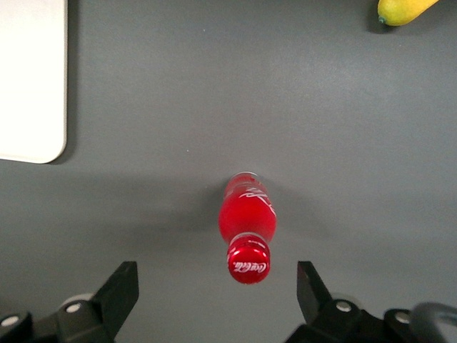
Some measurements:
<question>To keep the yellow lemon from colliding with the coke bottle near (246, 214), which sideways direction in the image should it not be moved, right or left?</question>
<answer>left</answer>
<question>Suppose the yellow lemon leans over sideways onto the coke bottle near (246, 214). Which side of the yellow lemon should be propped, right or left, camera's view?</question>
<answer>left</answer>
<question>In a depth visualization where nearer surfaces are drawn brighter, which would appear darker, the red cap near (248, 254) or the yellow lemon?</question>
<answer>the yellow lemon</answer>
